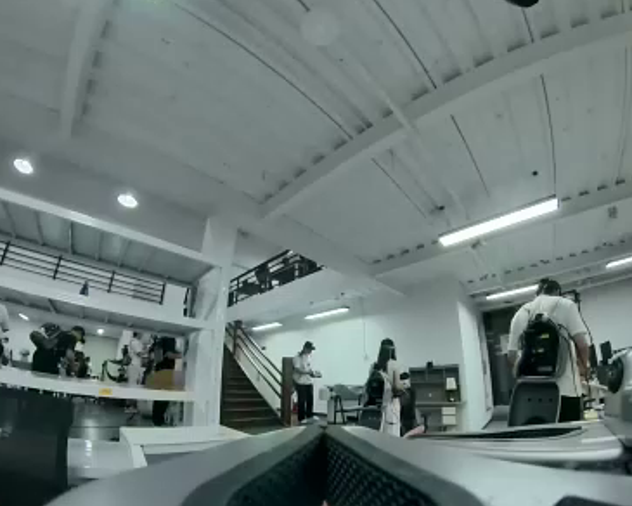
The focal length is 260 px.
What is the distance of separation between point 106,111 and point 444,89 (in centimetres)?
242.6

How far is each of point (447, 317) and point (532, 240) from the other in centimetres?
184.3

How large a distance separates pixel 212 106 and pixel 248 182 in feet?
2.793

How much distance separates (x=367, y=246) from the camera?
3619 mm

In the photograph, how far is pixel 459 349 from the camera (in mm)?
3759

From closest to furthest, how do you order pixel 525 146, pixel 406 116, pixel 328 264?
pixel 406 116 → pixel 525 146 → pixel 328 264

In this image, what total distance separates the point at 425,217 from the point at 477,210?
1.994 feet

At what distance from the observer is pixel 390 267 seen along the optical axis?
3.835m

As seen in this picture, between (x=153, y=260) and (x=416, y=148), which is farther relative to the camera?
(x=416, y=148)

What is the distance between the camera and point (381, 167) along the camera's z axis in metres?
2.306

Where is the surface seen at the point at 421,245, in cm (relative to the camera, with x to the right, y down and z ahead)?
(147.2, -13.7, 352.7)

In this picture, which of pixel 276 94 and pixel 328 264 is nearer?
pixel 276 94

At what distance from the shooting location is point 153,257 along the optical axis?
1.555 meters

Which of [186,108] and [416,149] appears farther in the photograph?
[416,149]

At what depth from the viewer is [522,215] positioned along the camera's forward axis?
2081 millimetres

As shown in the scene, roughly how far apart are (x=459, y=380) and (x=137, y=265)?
4.470 meters

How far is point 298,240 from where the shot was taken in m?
3.117

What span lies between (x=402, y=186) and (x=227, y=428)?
97.11 inches

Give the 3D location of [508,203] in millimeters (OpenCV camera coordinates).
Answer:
(2138, -628, 2572)

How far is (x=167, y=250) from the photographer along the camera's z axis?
4.820ft

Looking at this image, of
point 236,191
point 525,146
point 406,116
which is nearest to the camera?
point 406,116

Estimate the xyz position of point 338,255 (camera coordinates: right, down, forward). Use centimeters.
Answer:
(30.8, 3.2, 358.8)

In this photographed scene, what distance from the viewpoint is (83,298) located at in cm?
103.6
